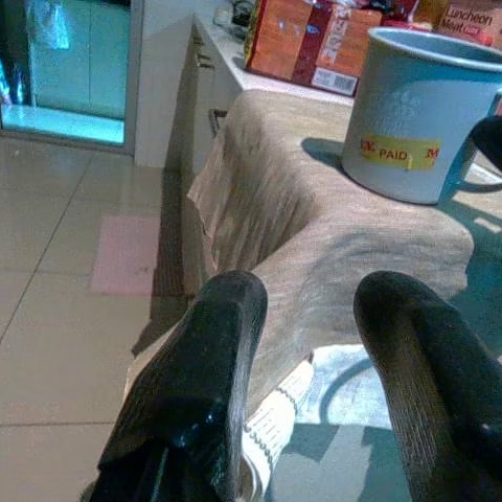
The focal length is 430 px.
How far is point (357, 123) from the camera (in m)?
0.256
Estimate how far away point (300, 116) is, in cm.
40.8
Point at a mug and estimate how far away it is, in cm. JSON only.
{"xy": [429, 86], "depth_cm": 21.7}
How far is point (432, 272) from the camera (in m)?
0.247
